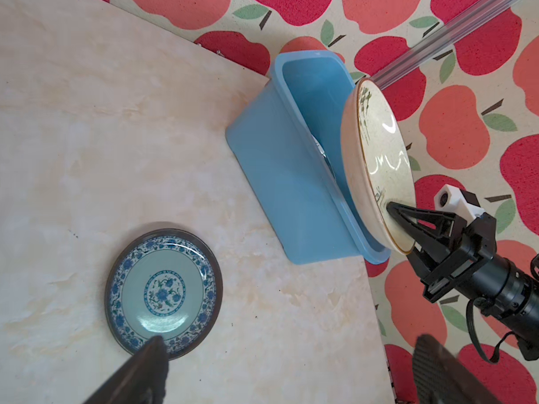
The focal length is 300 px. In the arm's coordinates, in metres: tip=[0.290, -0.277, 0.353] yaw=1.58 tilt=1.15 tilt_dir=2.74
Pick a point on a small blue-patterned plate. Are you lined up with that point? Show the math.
Small blue-patterned plate: at (163, 284)
Spot straight below the gripper: (71, 362)
Gap right in the picture ≈ 0.078 m
Gap up in the picture ≈ 0.083 m
Picture right, in the arm's axes = (cos(yaw), sin(yaw)) = (cos(1.58), sin(1.58)) = (-0.009, 1.000)
Picture up, in the arm's axes = (-sin(yaw), cos(yaw)) = (-1.000, -0.009)
Move = gap right × picture right + gap up × picture up = 0.078 × (-0.009, 1.000) + 0.083 × (-1.000, -0.009) = (-0.084, 0.077) m
New position = tip + move = (0.290, -0.277) + (-0.084, 0.077) = (0.206, -0.200) m
Length of the move = √((-0.084)² + 0.077²) = 0.114 m
Lined up (within 0.02 m)? 0.114 ≥ 0.02, so no
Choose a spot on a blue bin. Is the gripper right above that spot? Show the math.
Blue bin: at (294, 112)
Spot straight below the gripper: (71, 362)
Gap right in the picture ≈ 0.149 m
Gap up in the picture ≈ 0.286 m
Picture right, in the arm's axes = (cos(yaw), sin(yaw)) = (cos(1.58), sin(1.58)) = (-0.009, 1.000)
Picture up, in the arm's axes = (-sin(yaw), cos(yaw)) = (-1.000, -0.009)
Move = gap right × picture right + gap up × picture up = 0.149 × (-0.009, 1.000) + 0.286 × (-1.000, -0.009) = (-0.287, 0.146) m
New position = tip + move = (0.290, -0.277) + (-0.287, 0.146) = (0.003, -0.131) m
Length of the move = √((-0.287)² + 0.146²) = 0.322 m
Lined up (within 0.02 m)? 0.322 ≥ 0.02, so no
